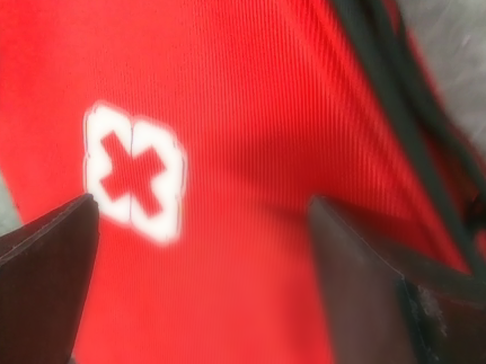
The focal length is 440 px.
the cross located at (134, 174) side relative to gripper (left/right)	Left
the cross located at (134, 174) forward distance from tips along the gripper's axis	3 centimetres
